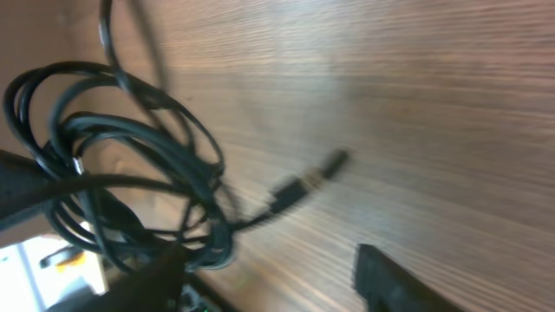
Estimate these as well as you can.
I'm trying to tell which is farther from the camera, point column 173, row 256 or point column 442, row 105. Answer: point column 442, row 105
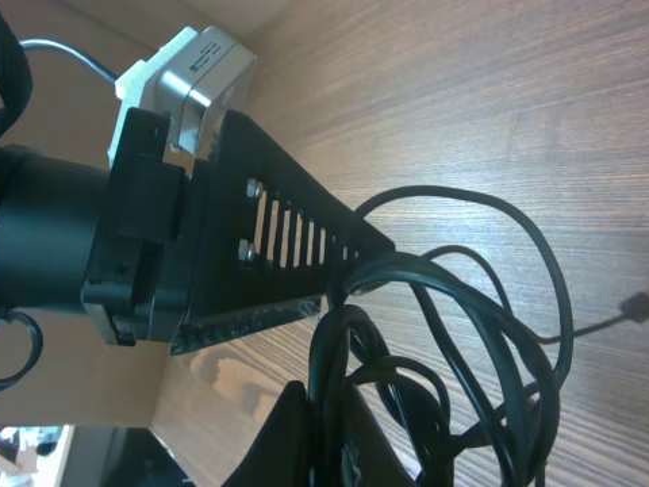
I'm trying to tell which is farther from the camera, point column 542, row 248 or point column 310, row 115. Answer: point column 310, row 115
